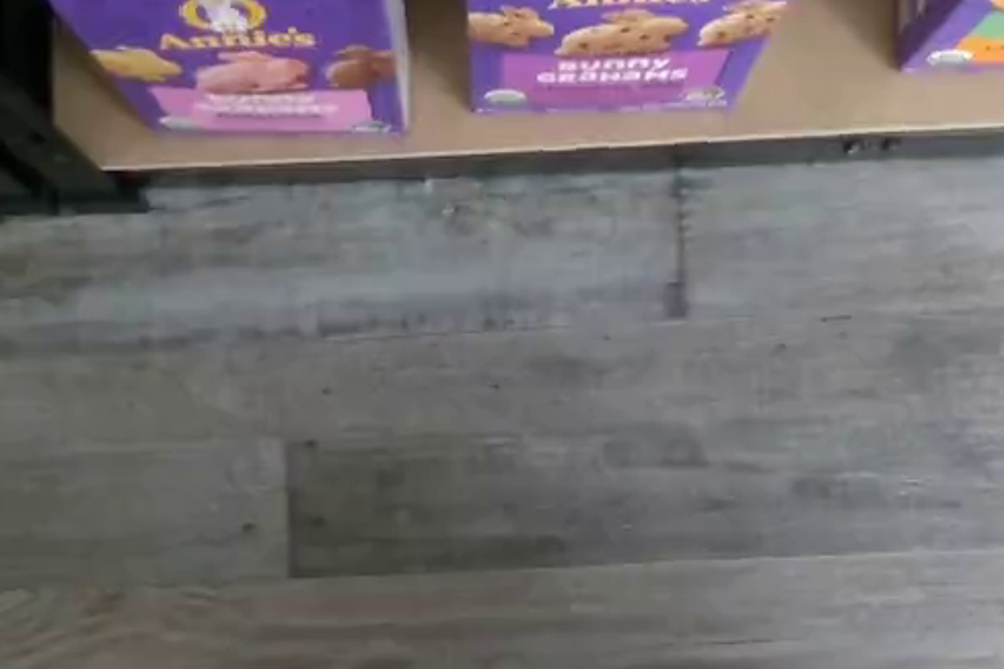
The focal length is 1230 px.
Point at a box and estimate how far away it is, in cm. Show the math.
Location: (550, 48)
Opposite edges: (472, 50), (762, 50)
Span in pixels = 762 − 472 = 290 px
Real span ≈ 13.7 cm
Depth = focal length × real span ÷ span in pixels = 1230 × 13.7 ÷ 290 = 58.1 cm
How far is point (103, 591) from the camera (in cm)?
75.2
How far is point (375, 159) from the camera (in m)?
0.693
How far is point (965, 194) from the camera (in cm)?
72.3
